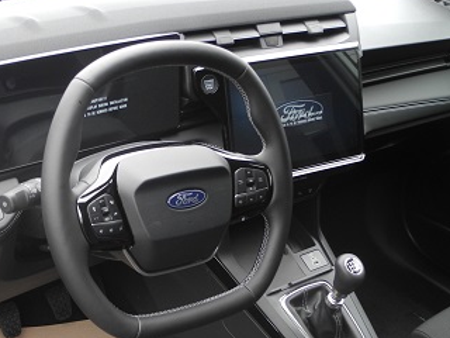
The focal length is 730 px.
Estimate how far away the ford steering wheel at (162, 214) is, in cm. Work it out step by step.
Endpoints: (165, 40), (165, 335)
Real size ≈ 37.7 cm
Size in pixels = 335 - 40 = 295 px
Depth = focal length · real size / size in pixels = 730 · 37.7 / 295 = 93.3 cm
